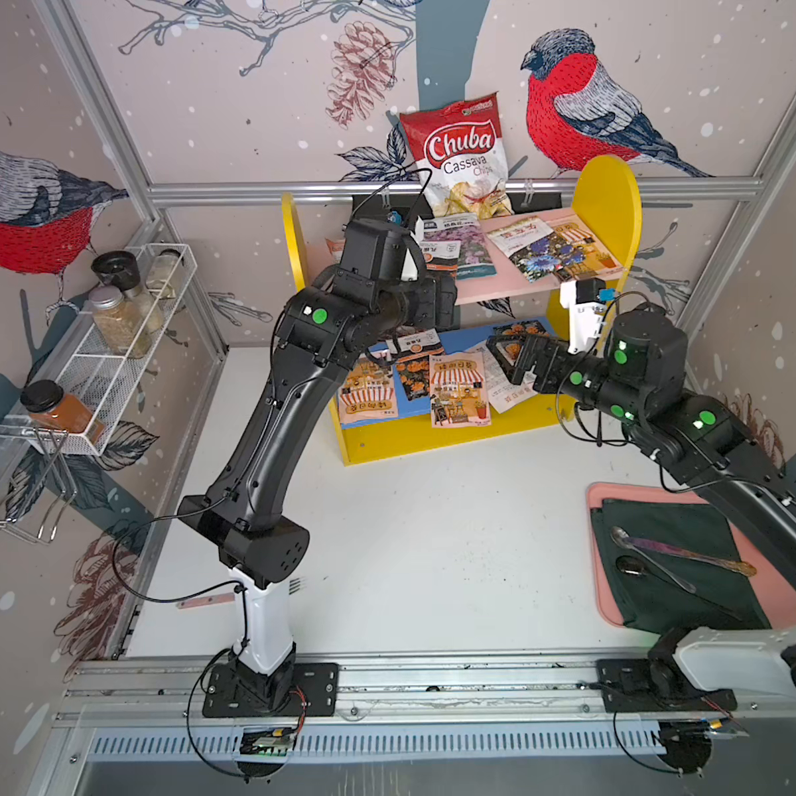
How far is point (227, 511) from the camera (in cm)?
45.9
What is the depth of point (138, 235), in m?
0.936
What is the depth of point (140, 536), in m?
0.945
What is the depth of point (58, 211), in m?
0.767
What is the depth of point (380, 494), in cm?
96.7
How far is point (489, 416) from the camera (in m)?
0.908
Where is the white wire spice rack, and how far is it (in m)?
(74, 402), 0.640 m
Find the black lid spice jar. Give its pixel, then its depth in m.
(119, 269), 0.741 m
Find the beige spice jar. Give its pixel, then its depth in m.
(120, 329), 0.734 m
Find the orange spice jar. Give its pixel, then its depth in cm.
(75, 416), 64.2 cm
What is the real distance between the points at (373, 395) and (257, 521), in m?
0.503
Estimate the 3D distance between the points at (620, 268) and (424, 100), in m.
0.460
